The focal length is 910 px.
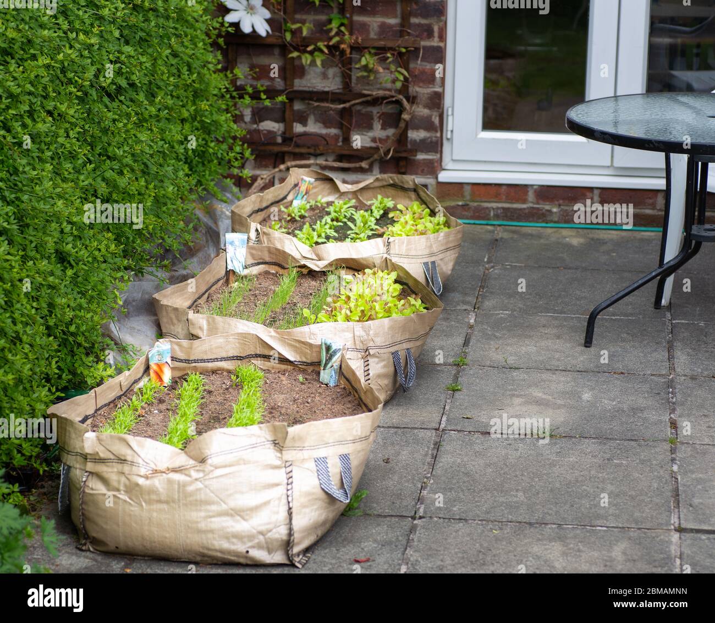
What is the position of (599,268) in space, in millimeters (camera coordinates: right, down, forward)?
(1364, -241, 5145)

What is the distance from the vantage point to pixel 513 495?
2.99m

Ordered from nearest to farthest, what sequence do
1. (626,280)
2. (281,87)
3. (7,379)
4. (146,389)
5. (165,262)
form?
(7,379) < (146,389) < (165,262) < (626,280) < (281,87)

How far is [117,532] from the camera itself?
2652 millimetres

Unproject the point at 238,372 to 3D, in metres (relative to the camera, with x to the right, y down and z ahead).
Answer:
(-0.43, 0.22, 3.31)

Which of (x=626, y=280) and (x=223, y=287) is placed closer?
(x=223, y=287)

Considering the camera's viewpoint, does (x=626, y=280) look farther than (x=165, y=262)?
Yes

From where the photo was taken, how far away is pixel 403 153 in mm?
5820

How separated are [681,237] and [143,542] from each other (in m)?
3.12

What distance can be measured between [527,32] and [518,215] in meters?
1.15

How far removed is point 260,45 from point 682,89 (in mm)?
2659

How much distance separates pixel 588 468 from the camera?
315 centimetres

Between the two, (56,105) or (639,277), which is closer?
(56,105)

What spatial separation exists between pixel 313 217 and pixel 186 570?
2709mm

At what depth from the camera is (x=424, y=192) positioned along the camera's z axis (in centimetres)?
506

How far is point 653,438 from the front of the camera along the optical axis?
11.0 ft

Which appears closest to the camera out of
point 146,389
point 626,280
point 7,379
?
point 7,379

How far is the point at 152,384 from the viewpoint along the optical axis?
3.21m

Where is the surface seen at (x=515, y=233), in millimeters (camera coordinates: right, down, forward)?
(1002, -495, 5793)

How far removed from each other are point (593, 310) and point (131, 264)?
2.05 metres

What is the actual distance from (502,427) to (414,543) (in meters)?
0.84

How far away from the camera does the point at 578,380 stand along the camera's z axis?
3840 mm

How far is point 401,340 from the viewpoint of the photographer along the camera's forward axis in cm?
358
